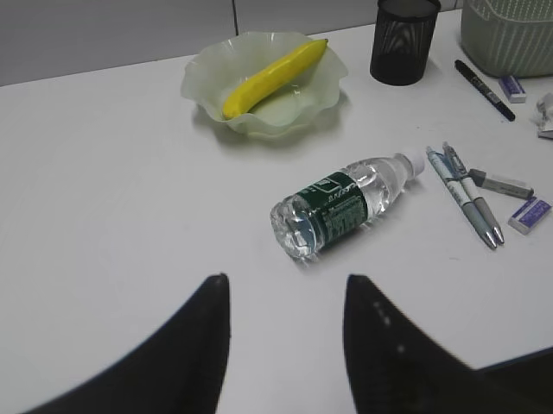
Distance from the curved yellow banana at (290, 65) to the blue-and-white eraser at (534, 209), in mm? Answer in JSON. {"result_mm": 330}
I'd like to know the width of the bottle. (Unit: mm) Answer in JSON. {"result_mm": 54}
How much is the width of the curved yellow banana, in mm? Answer in JSON. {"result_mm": 31}
Looking at this picture, how long is the curved yellow banana, in mm? Answer in JSON. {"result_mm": 174}
